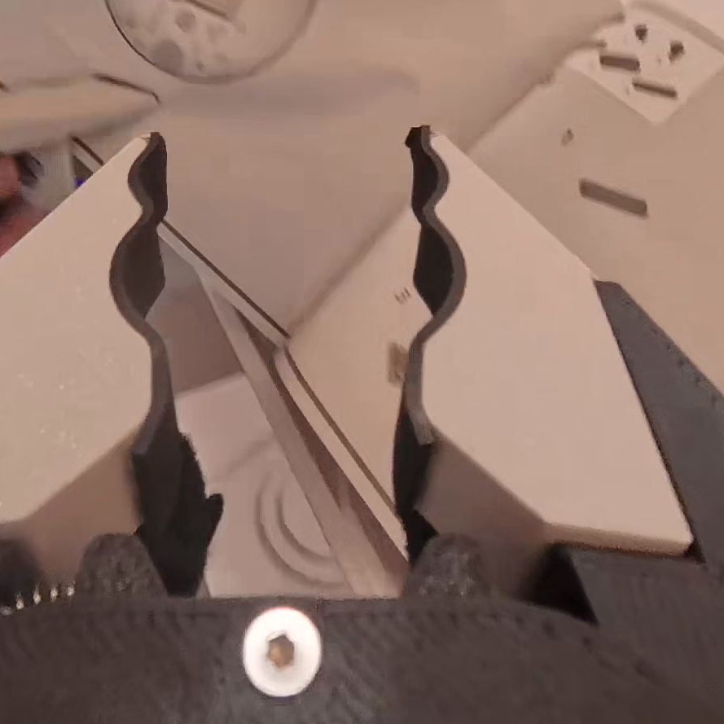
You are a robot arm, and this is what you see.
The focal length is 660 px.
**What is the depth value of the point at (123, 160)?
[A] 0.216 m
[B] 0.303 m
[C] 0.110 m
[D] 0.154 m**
C

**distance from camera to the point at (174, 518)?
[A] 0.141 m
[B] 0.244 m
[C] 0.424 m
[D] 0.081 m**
C

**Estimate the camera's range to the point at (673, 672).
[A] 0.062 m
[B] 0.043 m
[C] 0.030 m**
A

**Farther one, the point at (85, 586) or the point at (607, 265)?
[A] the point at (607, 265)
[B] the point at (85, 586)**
A

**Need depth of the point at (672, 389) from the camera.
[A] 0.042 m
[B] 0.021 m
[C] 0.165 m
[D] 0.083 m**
D

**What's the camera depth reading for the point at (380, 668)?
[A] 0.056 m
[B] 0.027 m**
A

